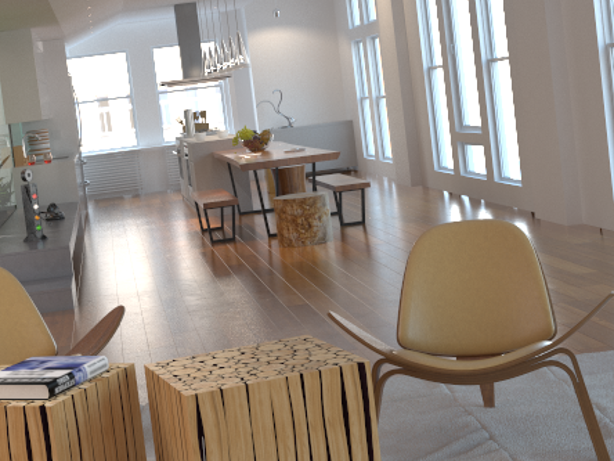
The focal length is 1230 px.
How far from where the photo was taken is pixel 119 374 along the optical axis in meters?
3.74

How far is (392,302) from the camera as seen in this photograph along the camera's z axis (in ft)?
23.7

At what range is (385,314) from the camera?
6.89 metres

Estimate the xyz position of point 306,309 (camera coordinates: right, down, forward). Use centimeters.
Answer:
(-1, 46, 731)

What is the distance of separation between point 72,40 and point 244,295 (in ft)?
30.3

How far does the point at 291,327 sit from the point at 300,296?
0.95 metres

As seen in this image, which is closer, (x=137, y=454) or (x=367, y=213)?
(x=137, y=454)

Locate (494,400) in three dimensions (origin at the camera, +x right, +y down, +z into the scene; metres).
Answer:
(0.71, 0.65, 4.80)

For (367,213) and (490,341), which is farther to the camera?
(367,213)

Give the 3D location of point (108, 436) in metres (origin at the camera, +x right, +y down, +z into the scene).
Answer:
(-0.59, 0.62, 3.66)

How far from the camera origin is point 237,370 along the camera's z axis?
358 centimetres

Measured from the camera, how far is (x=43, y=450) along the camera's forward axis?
341cm

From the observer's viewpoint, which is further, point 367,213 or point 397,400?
point 367,213

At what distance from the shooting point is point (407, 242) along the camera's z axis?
9672 millimetres

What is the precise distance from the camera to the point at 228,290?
8325 mm

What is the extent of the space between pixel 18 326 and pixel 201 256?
17.1 feet

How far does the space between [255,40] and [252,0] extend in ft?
4.17

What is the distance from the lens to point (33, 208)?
9.34m

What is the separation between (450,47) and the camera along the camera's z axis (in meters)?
12.6

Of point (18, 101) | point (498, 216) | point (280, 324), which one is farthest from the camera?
point (18, 101)

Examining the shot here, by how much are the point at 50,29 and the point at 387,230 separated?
16.5 ft

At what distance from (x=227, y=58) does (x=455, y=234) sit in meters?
7.48

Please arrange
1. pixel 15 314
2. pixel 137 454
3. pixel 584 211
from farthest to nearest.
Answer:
pixel 584 211 → pixel 15 314 → pixel 137 454
